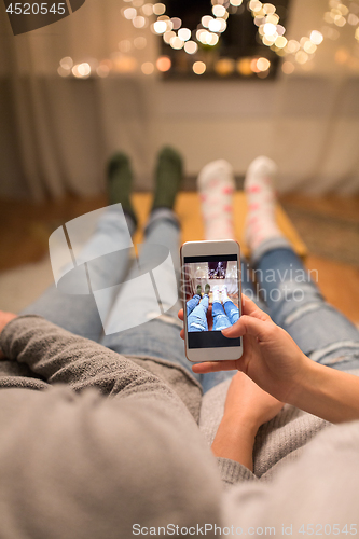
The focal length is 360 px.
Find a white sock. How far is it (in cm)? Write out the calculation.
Position in the image: (261, 203)
Endpoints: (256, 248), (262, 156)
Size in the image = √((262 − 256)² + (248 − 156)²) = 92 px
True size ≈ 23.3 cm
Distance from the camera = focal length × true size ÷ size in the image = 360 × 23.3 ÷ 92 = 91.2 cm
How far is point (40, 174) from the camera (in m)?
0.671
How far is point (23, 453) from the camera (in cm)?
35.5
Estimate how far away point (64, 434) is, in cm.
34.8
